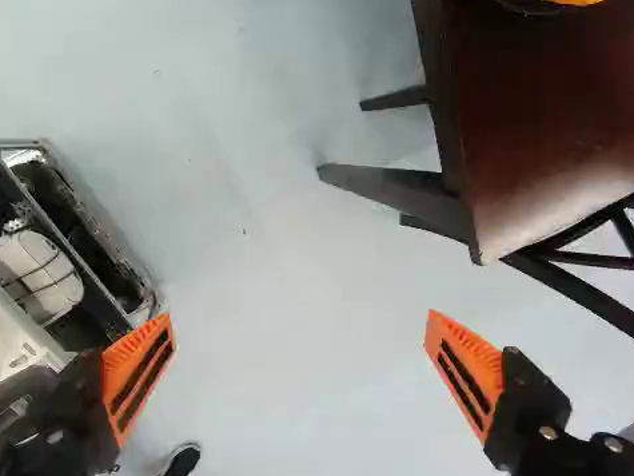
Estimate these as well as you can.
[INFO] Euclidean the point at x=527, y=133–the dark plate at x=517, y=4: 0.122 m
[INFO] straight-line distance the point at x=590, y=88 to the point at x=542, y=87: 0.068 m
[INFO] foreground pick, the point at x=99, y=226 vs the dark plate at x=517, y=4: The dark plate at x=517, y=4
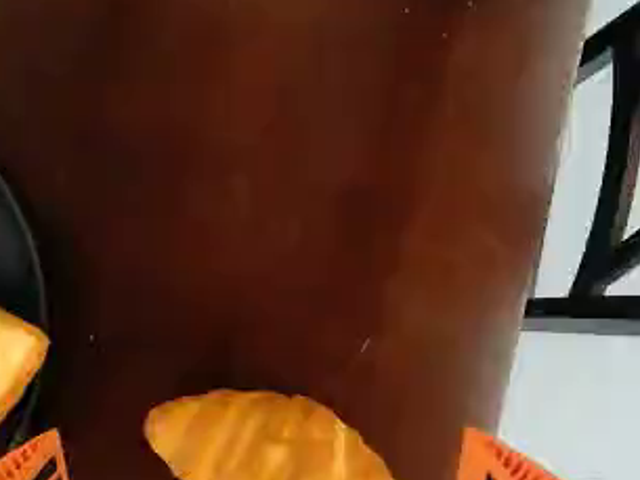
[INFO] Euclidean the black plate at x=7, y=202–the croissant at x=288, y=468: 0.178 m
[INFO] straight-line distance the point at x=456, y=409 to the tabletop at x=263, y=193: 0.153 m
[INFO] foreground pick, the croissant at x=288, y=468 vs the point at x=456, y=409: The croissant at x=288, y=468
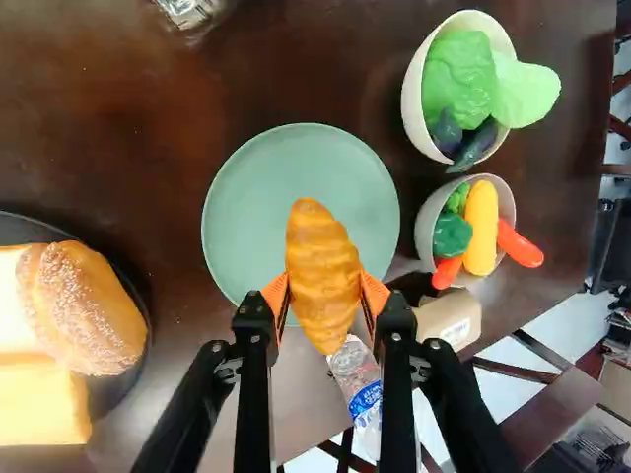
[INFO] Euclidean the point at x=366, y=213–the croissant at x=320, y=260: 0.175 m
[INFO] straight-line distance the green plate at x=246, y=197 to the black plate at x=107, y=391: 0.264 m
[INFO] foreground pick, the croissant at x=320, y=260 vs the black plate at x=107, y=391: The croissant
